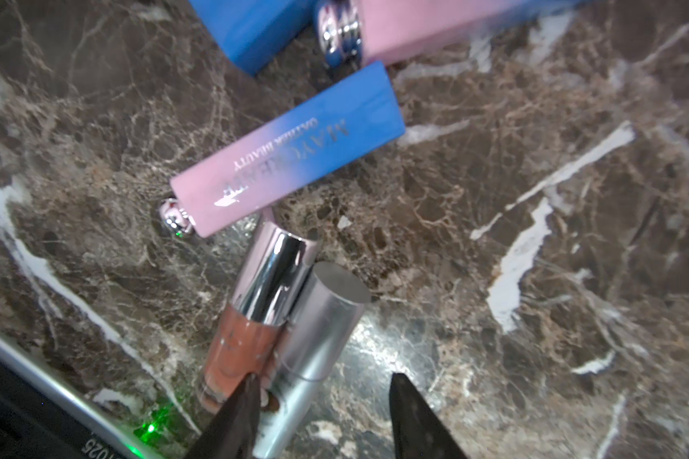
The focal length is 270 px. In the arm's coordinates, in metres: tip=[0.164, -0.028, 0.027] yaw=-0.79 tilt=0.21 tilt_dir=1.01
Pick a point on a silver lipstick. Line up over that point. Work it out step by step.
Silver lipstick: at (319, 322)
Going straight down, the gripper lands at: (325, 384)
Error right in the image: about -0.002 m
Error up in the image: about 0.024 m
Image right, in the arm's axes = (cos(yaw), sin(yaw)) = (cos(-0.79), sin(-0.79)) = (0.704, -0.710)
Image up, in the arm's axes = (-sin(yaw), cos(yaw)) = (0.710, 0.704)
Move = error right * image right + error up * image up = -0.002 * (0.704, -0.710) + 0.024 * (0.710, 0.704) = (0.016, 0.018) m
New position = tip + move = (0.164, -0.028) + (0.016, 0.018) = (0.180, -0.010) m
Length of the move = sqrt(0.016^2 + 0.018^2) = 0.024 m
Already lined up (within 0.02 m)? 0.024 >= 0.02, so no
